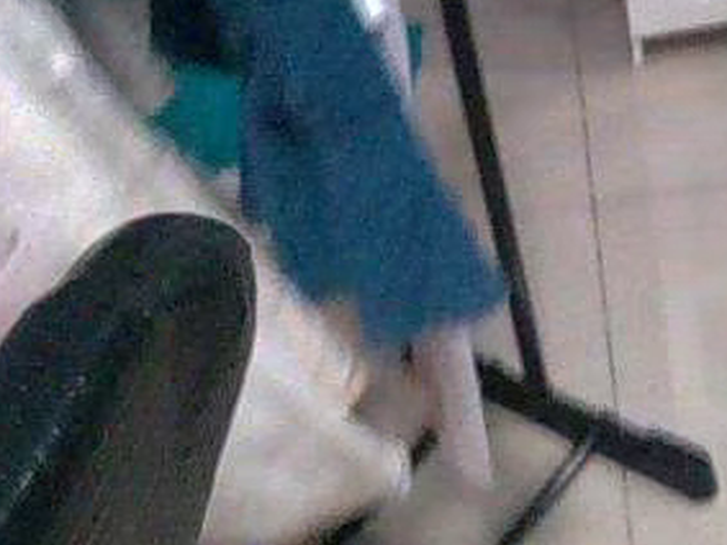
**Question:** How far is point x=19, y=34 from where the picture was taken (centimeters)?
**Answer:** 42.5 cm

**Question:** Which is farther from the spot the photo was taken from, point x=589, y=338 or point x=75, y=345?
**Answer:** Point x=589, y=338

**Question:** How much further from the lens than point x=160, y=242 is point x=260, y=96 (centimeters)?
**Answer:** 43.4 cm

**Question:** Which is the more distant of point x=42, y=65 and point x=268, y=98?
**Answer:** Point x=268, y=98

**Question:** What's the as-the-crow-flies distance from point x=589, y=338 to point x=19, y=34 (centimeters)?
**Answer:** 77.6 cm

